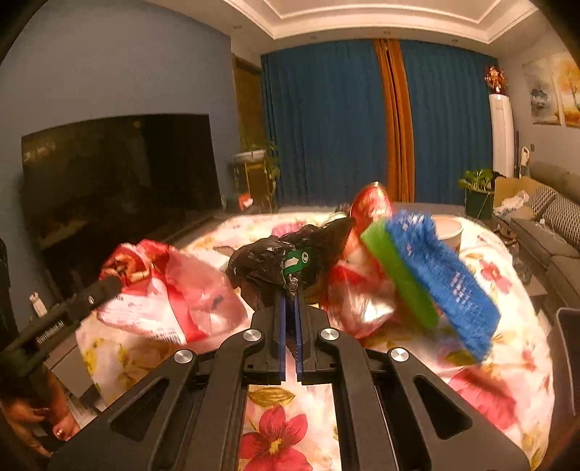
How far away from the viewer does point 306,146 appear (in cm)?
290.2

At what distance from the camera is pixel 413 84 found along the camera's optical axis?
2.043 metres

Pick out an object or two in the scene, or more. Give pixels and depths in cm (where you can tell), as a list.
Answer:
- flowered table cover (500, 362)
- sofa (558, 232)
- white bowl (447, 230)
- red paper cup (371, 202): 26.8 cm
- crumpled black plastic bag (268, 261): 12.3 cm
- television (116, 184): 90.1 cm

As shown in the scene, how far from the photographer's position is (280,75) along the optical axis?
259.6 cm

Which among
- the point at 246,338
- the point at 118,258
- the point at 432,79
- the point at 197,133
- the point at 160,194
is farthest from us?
the point at 432,79

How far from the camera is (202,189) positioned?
63.32 inches

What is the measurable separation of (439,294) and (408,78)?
314.5cm

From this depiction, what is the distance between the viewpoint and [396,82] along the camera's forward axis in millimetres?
2122

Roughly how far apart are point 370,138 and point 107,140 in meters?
2.789

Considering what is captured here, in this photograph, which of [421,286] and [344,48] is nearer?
[421,286]

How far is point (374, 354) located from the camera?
6.8 centimetres

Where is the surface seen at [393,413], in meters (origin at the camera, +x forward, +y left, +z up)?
(0.047, -0.032, -0.055)

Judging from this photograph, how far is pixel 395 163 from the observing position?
2.566m

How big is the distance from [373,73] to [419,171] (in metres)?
1.439

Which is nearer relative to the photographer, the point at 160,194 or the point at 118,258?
the point at 118,258

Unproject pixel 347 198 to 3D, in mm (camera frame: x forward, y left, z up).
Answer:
(2986, -812, 529)

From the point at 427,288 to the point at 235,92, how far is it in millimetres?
2606

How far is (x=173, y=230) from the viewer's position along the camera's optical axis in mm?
1372
